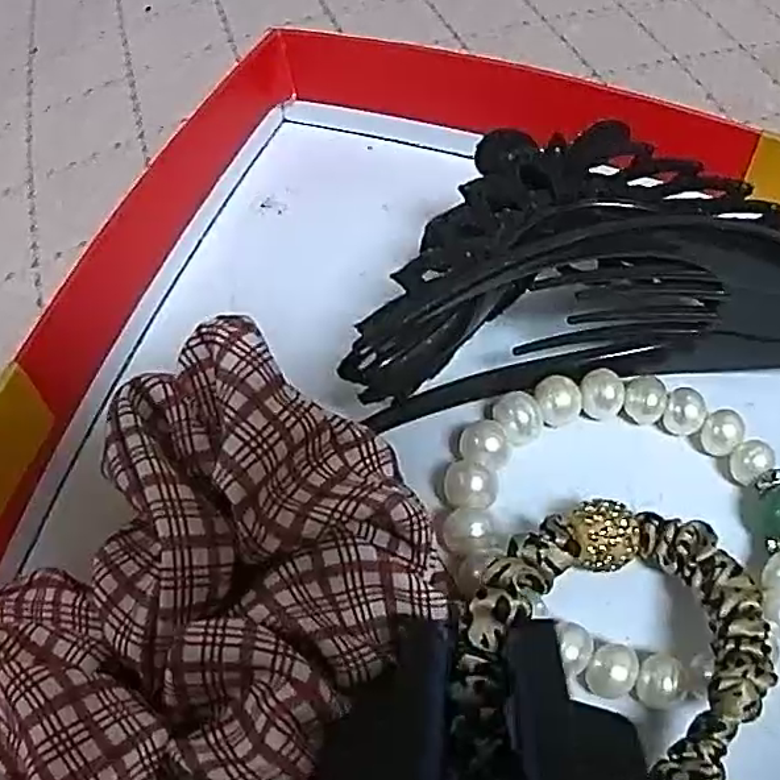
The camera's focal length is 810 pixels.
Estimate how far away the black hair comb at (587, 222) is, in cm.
16.3
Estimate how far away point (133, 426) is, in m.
0.118
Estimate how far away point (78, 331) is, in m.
0.144
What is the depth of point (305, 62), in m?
0.191
